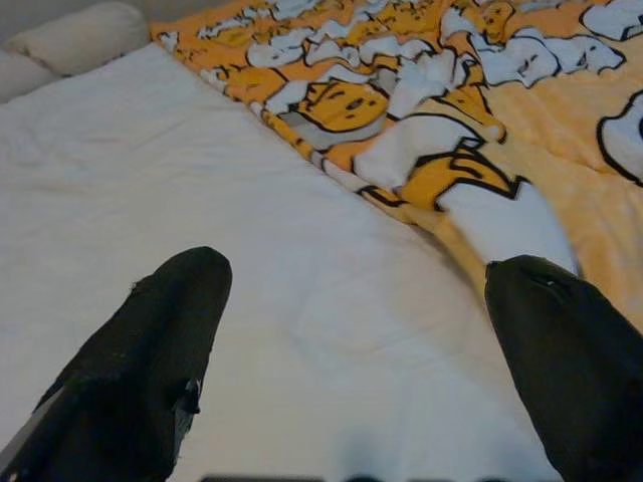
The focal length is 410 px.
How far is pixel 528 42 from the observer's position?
1.703 ft

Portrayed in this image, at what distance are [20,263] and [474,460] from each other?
1.530ft

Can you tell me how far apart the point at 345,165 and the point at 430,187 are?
14.0 centimetres

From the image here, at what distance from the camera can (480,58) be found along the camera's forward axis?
52.1 centimetres

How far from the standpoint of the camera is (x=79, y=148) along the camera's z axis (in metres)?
0.632

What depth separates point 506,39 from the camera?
21.71 inches

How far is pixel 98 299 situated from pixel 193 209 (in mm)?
130

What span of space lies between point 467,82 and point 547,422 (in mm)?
440

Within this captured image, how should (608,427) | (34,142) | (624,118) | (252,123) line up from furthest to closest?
(34,142) > (252,123) > (624,118) > (608,427)

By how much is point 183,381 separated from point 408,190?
0.273m

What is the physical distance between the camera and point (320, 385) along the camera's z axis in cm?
27.0

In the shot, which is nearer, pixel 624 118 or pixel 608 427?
pixel 608 427

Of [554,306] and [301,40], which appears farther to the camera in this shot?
[301,40]

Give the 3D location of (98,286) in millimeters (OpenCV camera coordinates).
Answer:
(-210, 41, 382)

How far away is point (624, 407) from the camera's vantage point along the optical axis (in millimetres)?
60

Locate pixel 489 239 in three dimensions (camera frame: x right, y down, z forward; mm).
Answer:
(102, -2, 253)

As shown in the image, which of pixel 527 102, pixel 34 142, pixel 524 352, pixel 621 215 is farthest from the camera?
pixel 34 142

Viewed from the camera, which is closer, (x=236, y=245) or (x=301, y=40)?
(x=236, y=245)

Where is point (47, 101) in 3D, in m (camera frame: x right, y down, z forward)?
(-0.570, -0.290, 0.842)

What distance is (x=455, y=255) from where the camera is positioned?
27.8 cm

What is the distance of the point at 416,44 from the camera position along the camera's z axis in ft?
1.993

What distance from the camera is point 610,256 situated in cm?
27.1

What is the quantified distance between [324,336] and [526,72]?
15.50 inches
